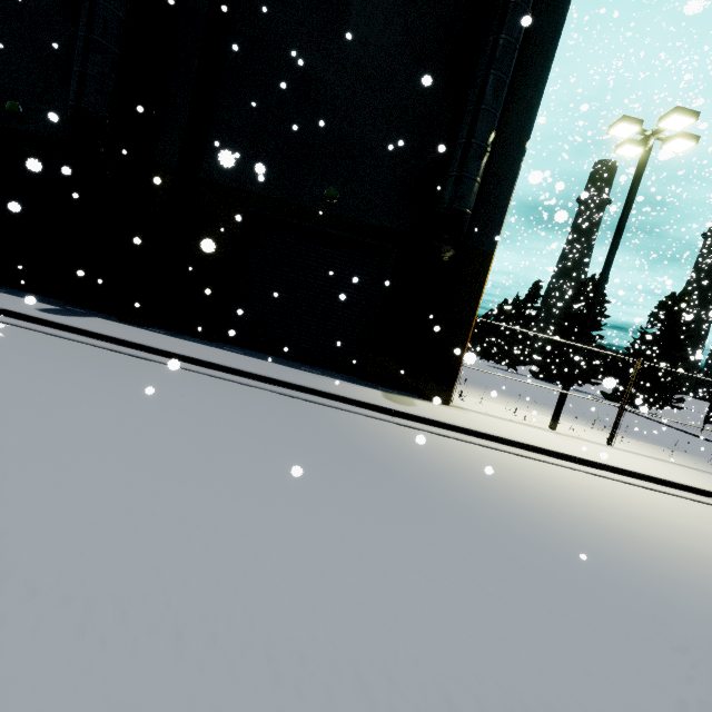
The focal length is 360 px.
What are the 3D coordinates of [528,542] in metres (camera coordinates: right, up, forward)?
(2.37, -2.56, 4.88)

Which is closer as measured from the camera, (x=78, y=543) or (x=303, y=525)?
(x=78, y=543)

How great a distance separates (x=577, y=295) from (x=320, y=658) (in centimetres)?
4747

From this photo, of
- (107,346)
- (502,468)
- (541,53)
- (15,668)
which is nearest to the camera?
(15,668)

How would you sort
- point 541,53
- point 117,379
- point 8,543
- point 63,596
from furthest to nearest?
point 541,53 > point 117,379 > point 8,543 > point 63,596

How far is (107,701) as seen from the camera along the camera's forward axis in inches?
78.1

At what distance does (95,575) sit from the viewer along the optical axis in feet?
8.90

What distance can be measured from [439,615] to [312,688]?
1.37 meters

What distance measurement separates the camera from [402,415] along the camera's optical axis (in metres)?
9.25

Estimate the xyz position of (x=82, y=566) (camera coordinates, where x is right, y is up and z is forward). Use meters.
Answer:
(-2.12, -1.63, 2.76)

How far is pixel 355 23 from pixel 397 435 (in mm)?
12045

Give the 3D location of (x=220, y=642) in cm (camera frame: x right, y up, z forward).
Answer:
(-93, -197, 245)

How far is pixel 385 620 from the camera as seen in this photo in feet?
9.87

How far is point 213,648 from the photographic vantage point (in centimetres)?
240

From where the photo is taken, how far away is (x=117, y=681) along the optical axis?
6.85ft

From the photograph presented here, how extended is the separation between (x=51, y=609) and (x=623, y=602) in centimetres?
552

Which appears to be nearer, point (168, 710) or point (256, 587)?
point (168, 710)

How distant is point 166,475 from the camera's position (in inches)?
166

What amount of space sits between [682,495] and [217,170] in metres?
15.9

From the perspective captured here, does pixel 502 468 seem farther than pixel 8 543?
Yes

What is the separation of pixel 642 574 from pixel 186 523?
5858 mm

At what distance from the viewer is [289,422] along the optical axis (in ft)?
23.2

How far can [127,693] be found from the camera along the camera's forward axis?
2.04m
